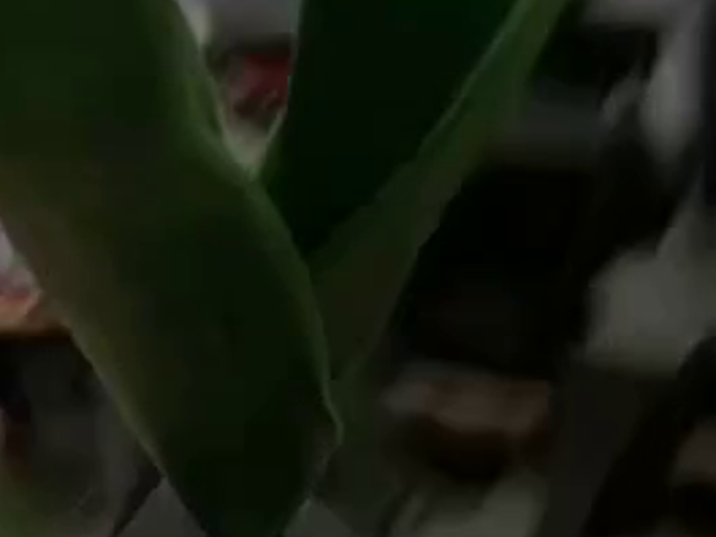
The image puts the leaves at (101,183) at a depth of 6.9 centimeters.
The camera is separated from the surface at (109,183) by 6.9 centimeters.
Between the surface at (454,432) and the surface at (134,169), the nearer to the camera turns out to be the surface at (134,169).
The surface at (188,250) lies at roughly 7.3 centimeters from the camera.
In camera coordinates, the surface at (321,421) has a depth of 8.3 centimeters.
